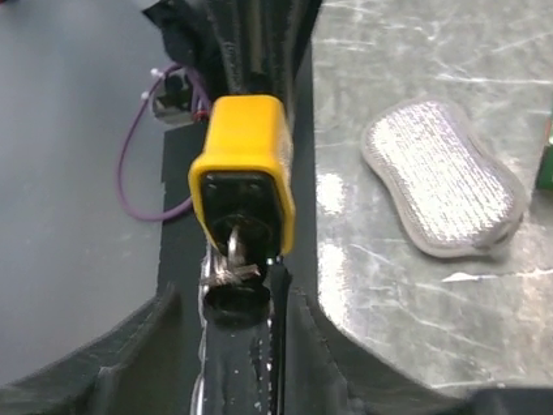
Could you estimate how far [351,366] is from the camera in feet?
0.29

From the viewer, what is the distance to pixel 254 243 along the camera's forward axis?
0.529 ft

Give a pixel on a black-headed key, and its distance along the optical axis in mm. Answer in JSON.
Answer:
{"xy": [238, 298], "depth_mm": 156}

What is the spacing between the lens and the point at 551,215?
403 millimetres

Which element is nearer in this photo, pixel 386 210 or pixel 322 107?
pixel 386 210

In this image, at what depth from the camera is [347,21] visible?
0.56 metres

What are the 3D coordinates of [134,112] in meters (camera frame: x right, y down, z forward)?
(-0.166, -0.110, 0.600)

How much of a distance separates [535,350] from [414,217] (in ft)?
0.43

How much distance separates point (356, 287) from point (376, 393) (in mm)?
360

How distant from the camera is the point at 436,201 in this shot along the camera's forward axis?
420 mm

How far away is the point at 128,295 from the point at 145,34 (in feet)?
1.13

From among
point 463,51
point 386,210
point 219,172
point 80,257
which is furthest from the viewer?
point 80,257

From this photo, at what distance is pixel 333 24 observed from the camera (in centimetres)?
56.2

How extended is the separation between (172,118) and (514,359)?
0.41m

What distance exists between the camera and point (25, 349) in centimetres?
51.1

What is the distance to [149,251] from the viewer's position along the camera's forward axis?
51.0 centimetres

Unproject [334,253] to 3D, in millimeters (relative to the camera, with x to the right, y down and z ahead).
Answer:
(50, 41, 449)

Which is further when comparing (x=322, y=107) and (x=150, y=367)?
(x=322, y=107)
